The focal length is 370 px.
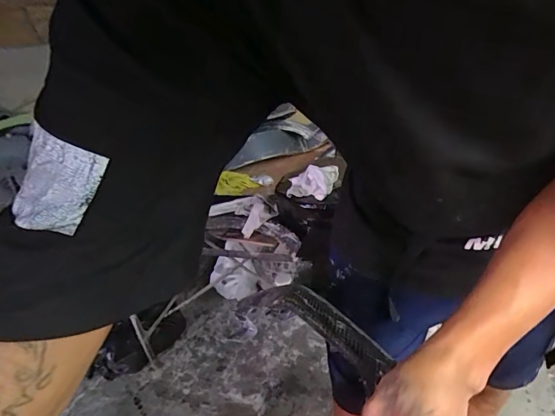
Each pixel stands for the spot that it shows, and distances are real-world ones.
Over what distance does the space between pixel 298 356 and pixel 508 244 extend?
114.2 centimetres

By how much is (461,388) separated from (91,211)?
11.44 inches

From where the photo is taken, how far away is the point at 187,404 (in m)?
1.270

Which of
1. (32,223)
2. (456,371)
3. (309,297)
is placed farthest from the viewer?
(309,297)

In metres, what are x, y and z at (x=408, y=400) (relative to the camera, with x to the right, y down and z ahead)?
(0.096, 0.140, 0.257)

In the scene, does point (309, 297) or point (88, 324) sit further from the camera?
point (309, 297)

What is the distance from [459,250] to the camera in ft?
1.387

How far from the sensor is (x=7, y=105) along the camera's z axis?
61.63 inches

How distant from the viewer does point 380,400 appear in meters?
0.276

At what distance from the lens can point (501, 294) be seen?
292mm

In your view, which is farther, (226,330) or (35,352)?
(226,330)

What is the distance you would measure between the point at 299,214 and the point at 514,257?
0.698 metres

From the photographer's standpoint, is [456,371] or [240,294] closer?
[456,371]

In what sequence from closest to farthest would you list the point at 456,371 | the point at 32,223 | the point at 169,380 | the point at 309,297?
1. the point at 32,223
2. the point at 456,371
3. the point at 309,297
4. the point at 169,380

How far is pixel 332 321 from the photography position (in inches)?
17.72

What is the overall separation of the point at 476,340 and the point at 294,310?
230 mm

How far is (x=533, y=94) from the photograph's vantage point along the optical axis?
203 millimetres

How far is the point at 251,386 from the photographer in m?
1.274

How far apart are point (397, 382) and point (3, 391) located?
25.1cm

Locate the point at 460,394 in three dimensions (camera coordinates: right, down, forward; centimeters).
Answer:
(14.4, 14.6, 26.9)

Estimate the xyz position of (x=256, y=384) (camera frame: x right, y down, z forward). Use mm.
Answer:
(-61, 597, 1269)

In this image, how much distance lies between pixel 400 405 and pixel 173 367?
1.301 m

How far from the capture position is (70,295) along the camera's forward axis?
245mm
